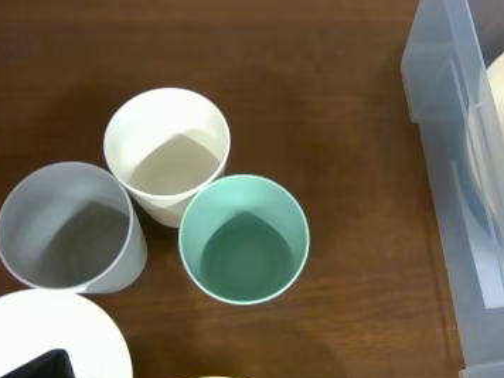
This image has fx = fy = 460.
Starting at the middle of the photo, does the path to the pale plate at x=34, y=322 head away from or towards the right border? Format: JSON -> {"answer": "away from"}
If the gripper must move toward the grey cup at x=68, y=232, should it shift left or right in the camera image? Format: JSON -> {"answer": "left"}
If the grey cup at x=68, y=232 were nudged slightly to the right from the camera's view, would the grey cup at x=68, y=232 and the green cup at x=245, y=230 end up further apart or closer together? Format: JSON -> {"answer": "closer together"}
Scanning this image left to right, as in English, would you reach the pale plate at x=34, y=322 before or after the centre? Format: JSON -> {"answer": "before"}
